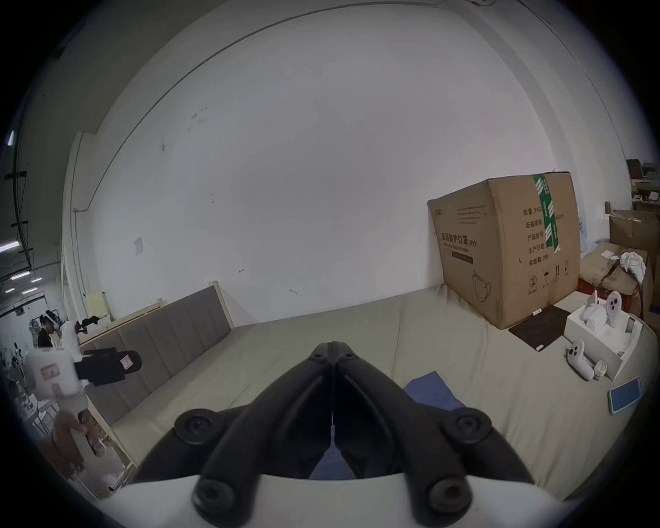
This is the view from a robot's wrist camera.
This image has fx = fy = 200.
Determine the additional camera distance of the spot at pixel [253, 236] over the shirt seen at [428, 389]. 81.4 centimeters
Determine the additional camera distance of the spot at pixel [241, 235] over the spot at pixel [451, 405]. 90.6 centimeters
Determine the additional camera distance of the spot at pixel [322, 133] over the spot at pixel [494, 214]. 57.9 centimeters
